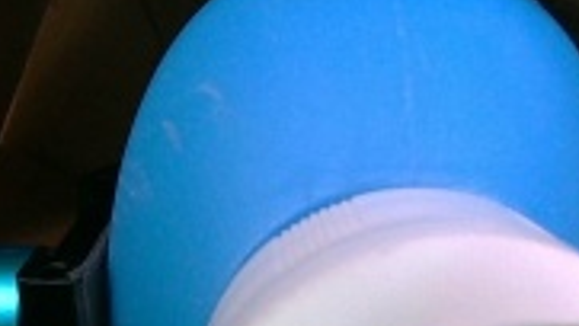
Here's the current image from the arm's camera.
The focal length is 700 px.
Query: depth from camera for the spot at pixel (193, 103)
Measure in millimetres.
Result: Around 83 millimetres.
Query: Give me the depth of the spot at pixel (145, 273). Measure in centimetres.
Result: Around 8.2 centimetres.
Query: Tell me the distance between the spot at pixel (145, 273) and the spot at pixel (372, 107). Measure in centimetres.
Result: Around 3.3 centimetres.
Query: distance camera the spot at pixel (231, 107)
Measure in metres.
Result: Around 0.080 metres.
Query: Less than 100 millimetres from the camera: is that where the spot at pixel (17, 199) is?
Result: Nope.
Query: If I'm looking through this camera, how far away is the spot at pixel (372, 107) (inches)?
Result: Around 3.0 inches.
